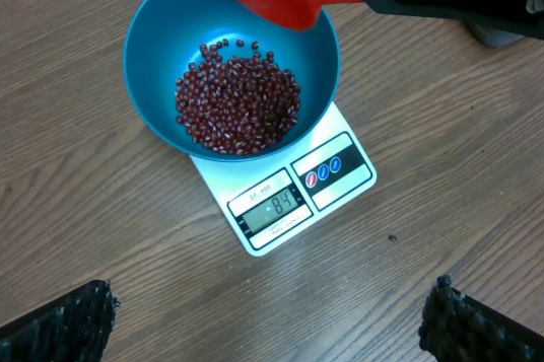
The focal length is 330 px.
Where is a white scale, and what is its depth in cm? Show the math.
Position in the image: (278, 192)
Edge pixels: (222, 209), (352, 132)
Apparent size = sqrt((352 - 222)^2 + (209 - 132)^2) = 151 px
Physical size ≈ 15.1 cm
Depth = focal length * physical size / apparent size = 330 * 15.1 / 151 = 33.0 cm
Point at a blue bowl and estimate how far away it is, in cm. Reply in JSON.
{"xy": [177, 24], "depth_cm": 29.3}
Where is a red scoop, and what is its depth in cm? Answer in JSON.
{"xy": [294, 14], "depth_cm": 19.3}
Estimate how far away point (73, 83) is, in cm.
34.9
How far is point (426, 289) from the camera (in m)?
0.34
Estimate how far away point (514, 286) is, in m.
0.34
